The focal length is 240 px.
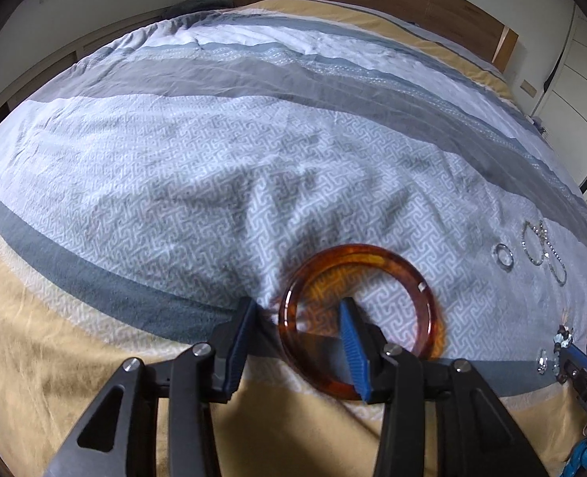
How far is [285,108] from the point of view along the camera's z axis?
7.16 inches

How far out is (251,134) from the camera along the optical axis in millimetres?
156

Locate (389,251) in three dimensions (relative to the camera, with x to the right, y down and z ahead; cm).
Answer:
(4.6, 0.6, 11.0)

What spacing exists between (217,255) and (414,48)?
1126 mm

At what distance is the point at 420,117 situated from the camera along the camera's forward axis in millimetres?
221

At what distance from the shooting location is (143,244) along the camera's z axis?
0.339 feet

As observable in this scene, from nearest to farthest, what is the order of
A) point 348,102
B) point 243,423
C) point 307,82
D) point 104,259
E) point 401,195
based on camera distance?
point 243,423
point 104,259
point 401,195
point 348,102
point 307,82

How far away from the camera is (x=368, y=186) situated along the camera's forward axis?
0.454 ft

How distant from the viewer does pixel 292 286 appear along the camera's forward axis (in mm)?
98

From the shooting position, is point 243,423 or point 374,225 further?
point 374,225

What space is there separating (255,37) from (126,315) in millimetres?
537

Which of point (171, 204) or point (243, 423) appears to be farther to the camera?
point (171, 204)

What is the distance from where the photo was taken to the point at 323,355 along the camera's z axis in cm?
9.0

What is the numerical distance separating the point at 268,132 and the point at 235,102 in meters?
0.061

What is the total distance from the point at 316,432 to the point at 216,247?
0.293 ft

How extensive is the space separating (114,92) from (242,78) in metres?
0.169

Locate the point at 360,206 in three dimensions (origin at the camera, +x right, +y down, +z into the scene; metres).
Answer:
(0.037, -0.017, 0.129)

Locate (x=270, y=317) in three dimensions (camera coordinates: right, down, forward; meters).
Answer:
(-0.009, 0.032, 0.095)

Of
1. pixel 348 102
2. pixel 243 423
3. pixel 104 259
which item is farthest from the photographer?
pixel 348 102

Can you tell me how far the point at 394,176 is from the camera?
5.86 inches

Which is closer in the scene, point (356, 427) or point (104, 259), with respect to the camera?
point (356, 427)

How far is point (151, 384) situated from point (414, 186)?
176mm

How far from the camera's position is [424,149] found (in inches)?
7.03
